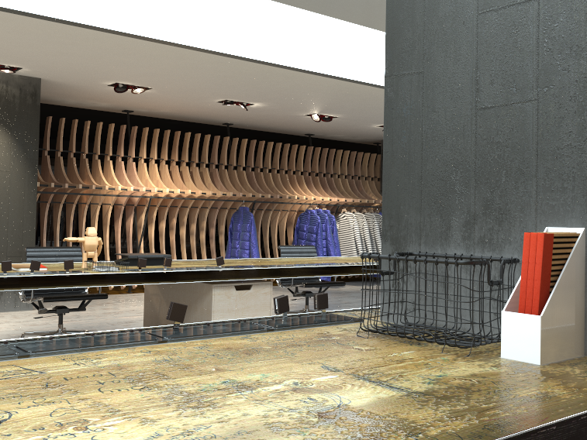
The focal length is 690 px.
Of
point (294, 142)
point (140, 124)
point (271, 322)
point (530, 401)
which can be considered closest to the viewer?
point (530, 401)

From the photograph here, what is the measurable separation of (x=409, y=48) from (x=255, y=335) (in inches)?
48.4

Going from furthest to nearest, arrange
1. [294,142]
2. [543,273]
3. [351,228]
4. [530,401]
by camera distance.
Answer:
[294,142] > [351,228] > [543,273] > [530,401]

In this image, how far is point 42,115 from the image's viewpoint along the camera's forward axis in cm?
1233

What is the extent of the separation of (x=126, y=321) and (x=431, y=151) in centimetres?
566

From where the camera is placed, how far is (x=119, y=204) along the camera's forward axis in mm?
10226

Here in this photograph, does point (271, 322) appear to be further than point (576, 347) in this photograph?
Yes

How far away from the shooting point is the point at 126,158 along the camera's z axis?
681 inches

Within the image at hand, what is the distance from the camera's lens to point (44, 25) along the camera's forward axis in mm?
6000

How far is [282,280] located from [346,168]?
608 centimetres

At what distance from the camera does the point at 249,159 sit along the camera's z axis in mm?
11890

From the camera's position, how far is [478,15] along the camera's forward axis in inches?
92.9

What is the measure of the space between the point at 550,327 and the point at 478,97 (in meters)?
0.85

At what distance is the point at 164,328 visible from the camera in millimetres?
2422

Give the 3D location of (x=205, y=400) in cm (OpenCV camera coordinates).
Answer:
(-19, 38, 148)

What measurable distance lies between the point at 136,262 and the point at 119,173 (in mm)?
5275

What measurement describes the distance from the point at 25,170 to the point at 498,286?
7240mm

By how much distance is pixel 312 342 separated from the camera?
2.19 meters

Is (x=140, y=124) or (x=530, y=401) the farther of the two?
(x=140, y=124)

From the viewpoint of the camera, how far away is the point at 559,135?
2.12m

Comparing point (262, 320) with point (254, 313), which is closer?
point (262, 320)

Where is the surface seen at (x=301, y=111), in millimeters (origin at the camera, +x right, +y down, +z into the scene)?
(117, -1631, 10245)

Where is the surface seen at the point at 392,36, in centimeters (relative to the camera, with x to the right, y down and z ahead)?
(39, -73, 268)
